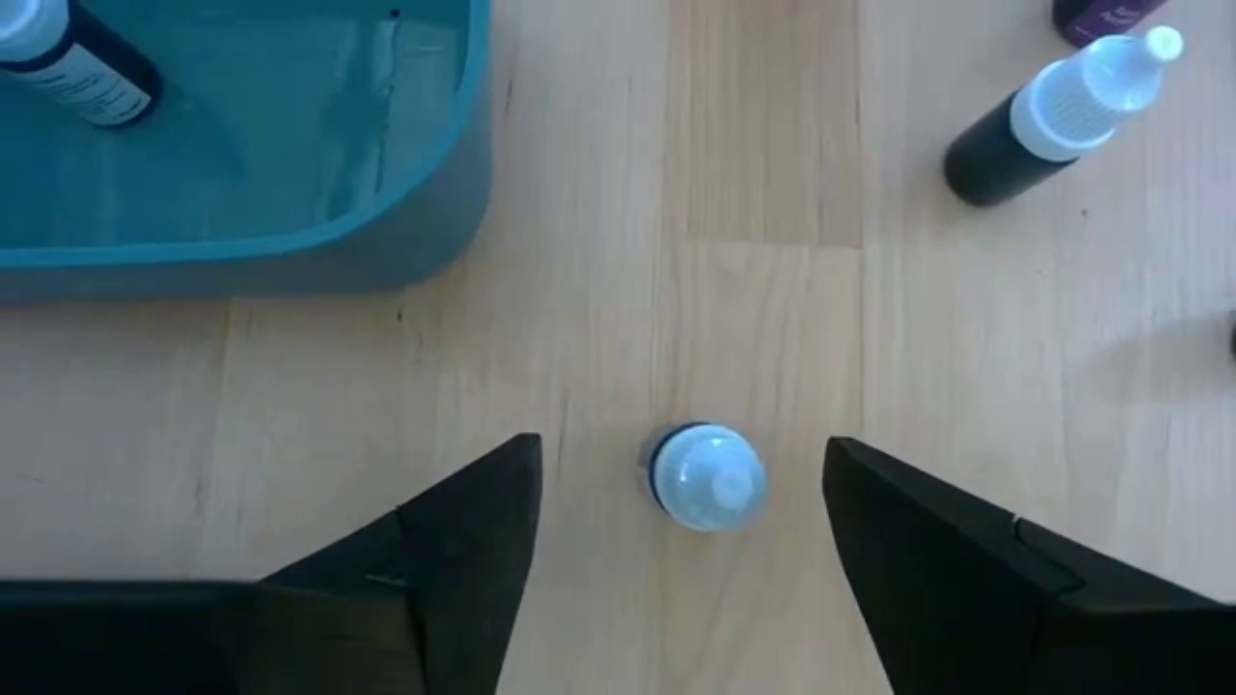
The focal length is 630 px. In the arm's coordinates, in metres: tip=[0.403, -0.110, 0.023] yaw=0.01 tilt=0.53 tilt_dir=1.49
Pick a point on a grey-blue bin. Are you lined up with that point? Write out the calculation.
Grey-blue bin: at (294, 184)
Going straight down, the gripper lands at: (681, 462)
Error right in the image ≈ -0.082 m
Error up in the image ≈ 0.061 m
Image right, in the arm's axes = (cos(yaw), sin(yaw)) = (cos(0.01), sin(0.01)) = (1.000, 0.010)
Image up, in the arm's axes = (-sin(yaw), cos(yaw)) = (-0.010, 1.000)
Move = error right × image right + error up × image up = -0.082 × (1.000, 0.010) + 0.061 × (-0.010, 1.000) = (-0.083, 0.060) m
New position = tip + move = (0.403, -0.110) + (-0.083, 0.060) = (0.320, -0.050) m
Length of the move = √((-0.083)² + 0.060²) = 0.102 m
Lined up (within 0.02 m)? 0.102 ≥ 0.02, so no
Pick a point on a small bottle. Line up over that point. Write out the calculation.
Small bottle: at (1053, 122)
Going straight down, the gripper lands at: (681, 462)
Error right in the image ≈ 0.070 m
Error up in the image ≈ 0.061 m
Image right, in the arm's axes = (cos(yaw), sin(yaw)) = (cos(0.01), sin(0.01)) = (1.000, 0.010)
Image up, in the arm's axes = (-sin(yaw), cos(yaw)) = (-0.010, 1.000)
Move = error right × image right + error up × image up = 0.070 × (1.000, 0.010) + 0.061 × (-0.010, 1.000) = (0.069, 0.062) m
New position = tip + move = (0.403, -0.110) + (0.069, 0.062) = (0.472, -0.048) m
Length of the move = √(0.069² + 0.062²) = 0.093 m
Lined up already (within 0.02 m)? 0.093 ≥ 0.02, so no
